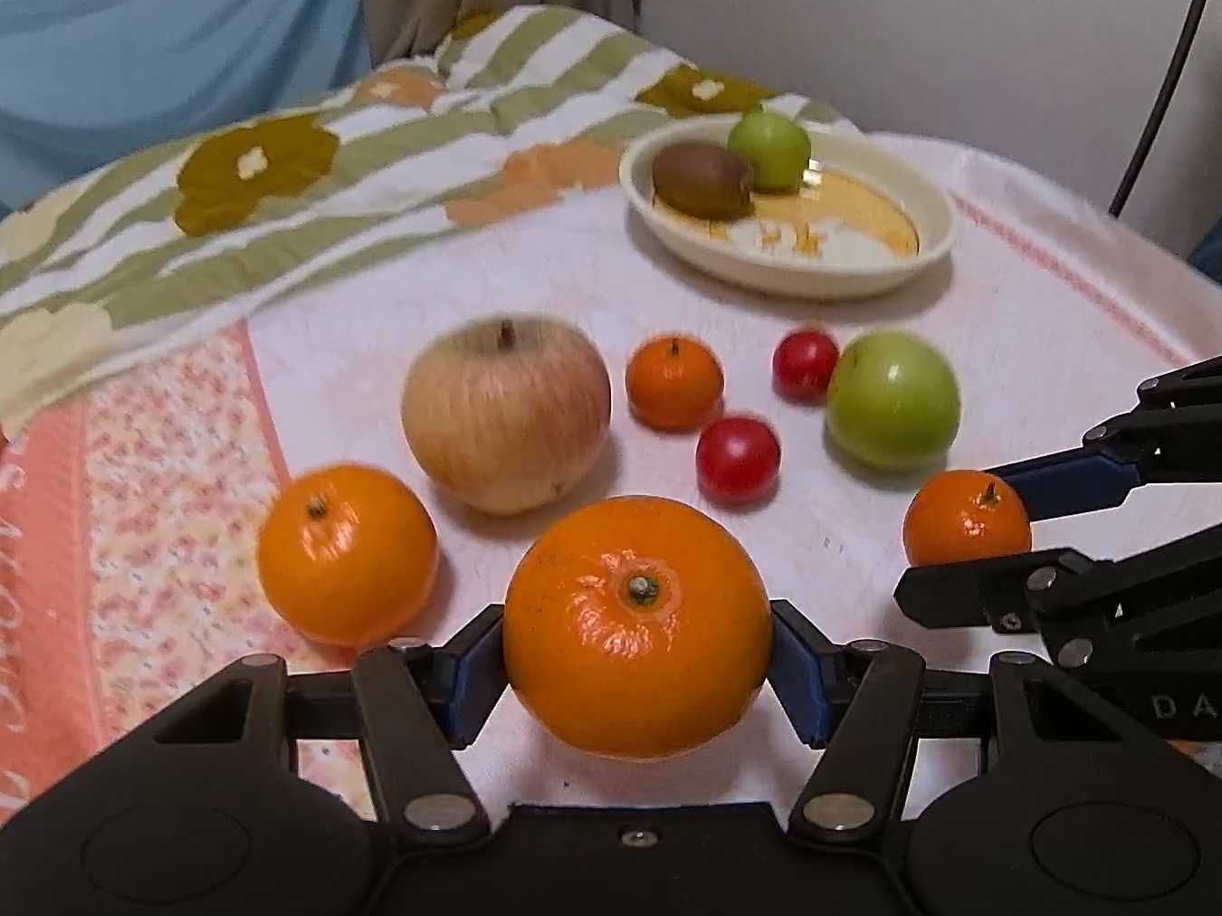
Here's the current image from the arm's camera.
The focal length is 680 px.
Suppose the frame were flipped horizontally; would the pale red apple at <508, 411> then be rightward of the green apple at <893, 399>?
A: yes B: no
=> A
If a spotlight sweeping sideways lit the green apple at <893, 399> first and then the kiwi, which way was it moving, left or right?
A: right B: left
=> B
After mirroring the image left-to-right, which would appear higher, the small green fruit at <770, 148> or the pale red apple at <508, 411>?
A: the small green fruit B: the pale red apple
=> A
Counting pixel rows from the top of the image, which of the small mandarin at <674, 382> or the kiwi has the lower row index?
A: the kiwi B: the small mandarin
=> A
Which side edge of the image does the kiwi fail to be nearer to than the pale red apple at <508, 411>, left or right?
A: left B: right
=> A
